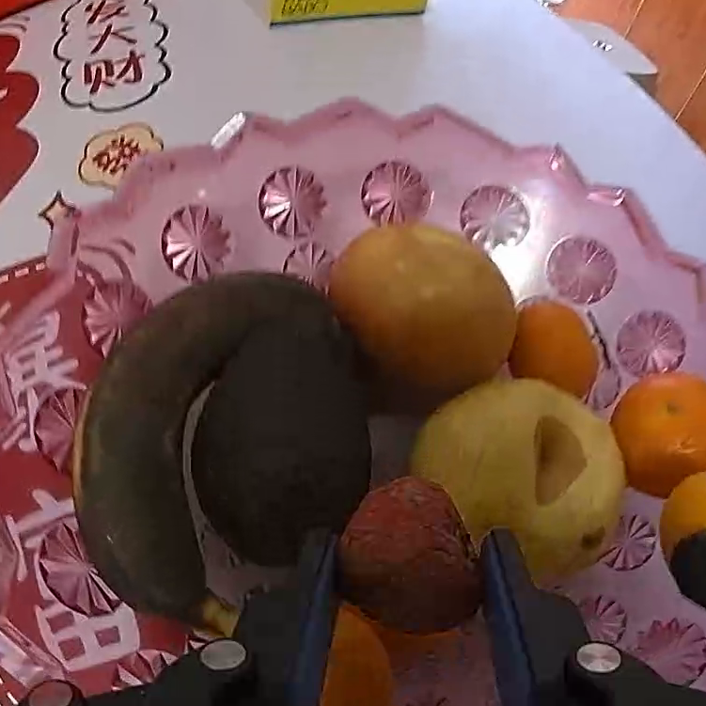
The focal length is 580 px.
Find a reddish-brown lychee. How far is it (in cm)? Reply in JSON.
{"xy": [409, 555], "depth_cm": 10.8}
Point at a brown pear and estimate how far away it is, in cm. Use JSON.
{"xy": [424, 321], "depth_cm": 17.9}
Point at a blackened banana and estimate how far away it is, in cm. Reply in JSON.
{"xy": [160, 423], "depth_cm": 15.5}
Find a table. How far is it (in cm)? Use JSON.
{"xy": [546, 66], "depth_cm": 39.9}
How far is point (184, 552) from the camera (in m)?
0.15
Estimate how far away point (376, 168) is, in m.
0.23
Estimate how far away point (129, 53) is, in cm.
32.0
